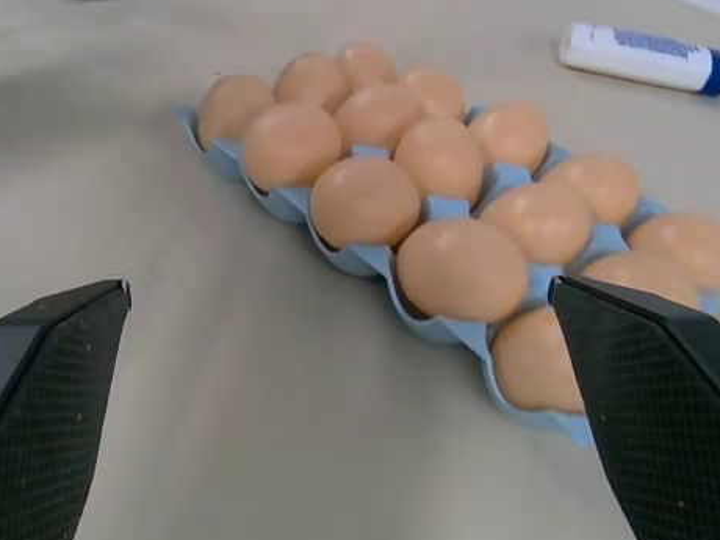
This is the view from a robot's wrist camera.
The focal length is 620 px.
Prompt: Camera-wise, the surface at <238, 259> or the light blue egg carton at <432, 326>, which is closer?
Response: light blue egg carton at <432, 326>

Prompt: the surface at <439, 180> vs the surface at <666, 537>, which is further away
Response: surface at <439, 180>

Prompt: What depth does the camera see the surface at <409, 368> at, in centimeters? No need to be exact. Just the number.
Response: 25

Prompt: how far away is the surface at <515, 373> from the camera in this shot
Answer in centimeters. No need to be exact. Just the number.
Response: 23

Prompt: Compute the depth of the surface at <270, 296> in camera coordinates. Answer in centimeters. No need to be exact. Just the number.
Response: 27

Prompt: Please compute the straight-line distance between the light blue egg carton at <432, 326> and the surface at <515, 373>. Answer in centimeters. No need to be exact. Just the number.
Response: 3

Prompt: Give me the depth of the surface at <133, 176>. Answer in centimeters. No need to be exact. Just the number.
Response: 32

